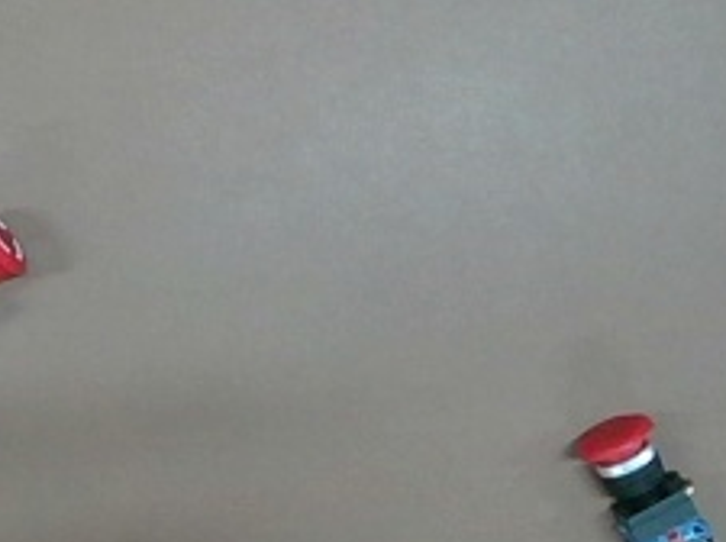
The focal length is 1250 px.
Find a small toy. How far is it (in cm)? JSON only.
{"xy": [659, 517], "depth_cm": 59.1}
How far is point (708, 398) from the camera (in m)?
0.613
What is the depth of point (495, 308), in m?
0.616
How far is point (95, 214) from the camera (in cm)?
62.3
